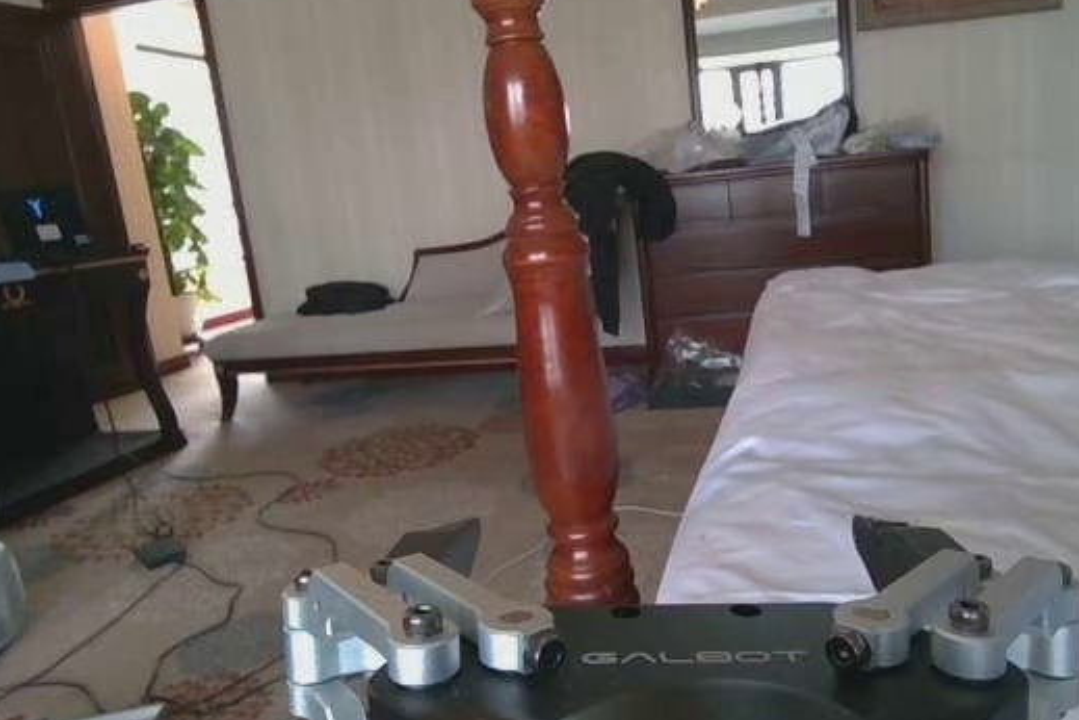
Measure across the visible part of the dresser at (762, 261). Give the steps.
Physical size ≈ 113.7 cm
Endpoints: (643, 272), (929, 248)
Size in the image = √((929 - 643)² + (272 - 248)²) = 287 px
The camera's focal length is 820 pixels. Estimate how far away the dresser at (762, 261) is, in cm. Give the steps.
Depth = focal length · physical size / size in the image = 820 · 113.7 / 287 = 324.9 cm
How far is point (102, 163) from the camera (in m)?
4.470
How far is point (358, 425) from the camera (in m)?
3.360
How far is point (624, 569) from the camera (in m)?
0.882
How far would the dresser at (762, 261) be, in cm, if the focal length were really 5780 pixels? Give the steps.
Depth = focal length · physical size / size in the image = 5780 · 113.7 / 287 = 2289.8 cm
